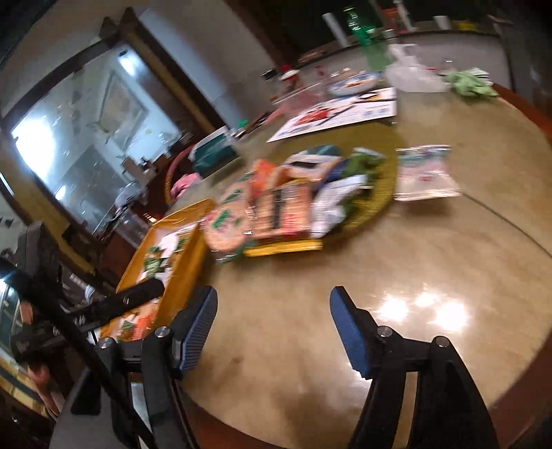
1. i need the depth for the tray at pixel x=183, y=263
[mm] Number only.
269
2. For this photo, is the surface at x=295, y=402 or the surface at x=250, y=343 closer to the camera?
surface at x=295, y=402
3. Are the camera and the surface at x=139, y=367 separated by more than 30 millimetres?
yep
